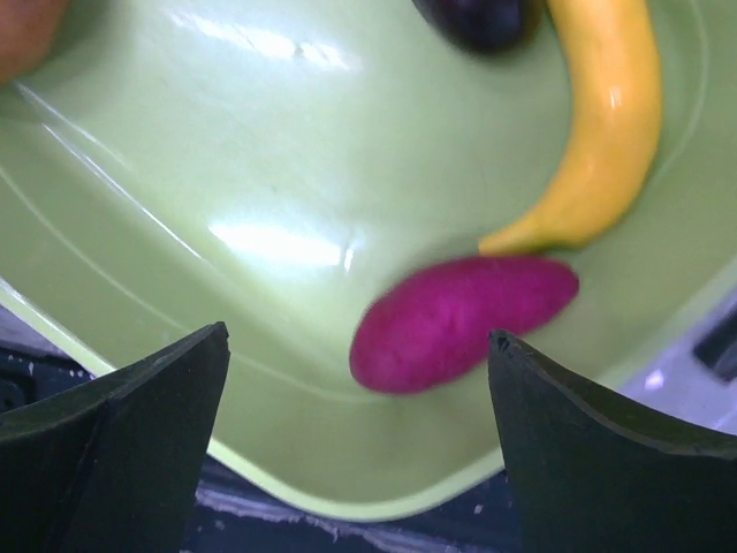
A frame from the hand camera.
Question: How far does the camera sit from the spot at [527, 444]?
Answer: 10.7 centimeters

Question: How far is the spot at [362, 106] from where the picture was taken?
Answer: 23.4 centimeters

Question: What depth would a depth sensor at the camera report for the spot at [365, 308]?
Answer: 26.7 centimeters

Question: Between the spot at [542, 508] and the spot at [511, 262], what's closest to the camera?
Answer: The spot at [542, 508]

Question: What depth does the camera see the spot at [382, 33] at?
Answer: 22.3 centimeters

